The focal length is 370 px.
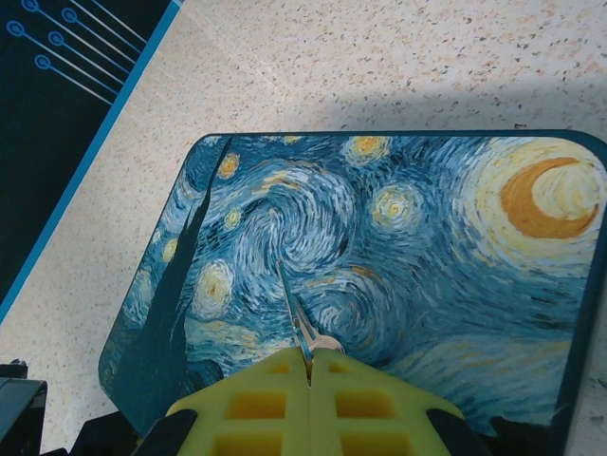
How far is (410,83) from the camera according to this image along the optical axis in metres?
0.22

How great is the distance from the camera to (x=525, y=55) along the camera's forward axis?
18.1 centimetres

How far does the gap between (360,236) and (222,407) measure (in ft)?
0.21

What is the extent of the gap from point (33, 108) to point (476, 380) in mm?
629

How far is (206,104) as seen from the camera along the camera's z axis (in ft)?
1.19

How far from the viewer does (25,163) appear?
0.52 metres

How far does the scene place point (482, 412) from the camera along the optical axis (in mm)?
80

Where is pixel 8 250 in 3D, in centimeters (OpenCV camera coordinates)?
(-43.7, 2.7, 54.0)

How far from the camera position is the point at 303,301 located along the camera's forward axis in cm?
11.6

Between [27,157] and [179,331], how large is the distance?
0.53 metres

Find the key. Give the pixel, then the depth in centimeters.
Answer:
(305, 327), 11.0 centimeters

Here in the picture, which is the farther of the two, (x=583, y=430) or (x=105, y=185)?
(x=105, y=185)

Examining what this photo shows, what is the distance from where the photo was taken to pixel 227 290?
0.14 metres

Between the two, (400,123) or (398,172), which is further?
(400,123)

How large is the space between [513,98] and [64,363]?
419 millimetres

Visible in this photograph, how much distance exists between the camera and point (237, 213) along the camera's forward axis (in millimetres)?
148

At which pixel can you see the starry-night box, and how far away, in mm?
(398,256), 102 mm

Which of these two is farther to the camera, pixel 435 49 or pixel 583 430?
pixel 435 49

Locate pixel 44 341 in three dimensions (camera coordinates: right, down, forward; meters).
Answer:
(-0.280, 0.118, 0.394)
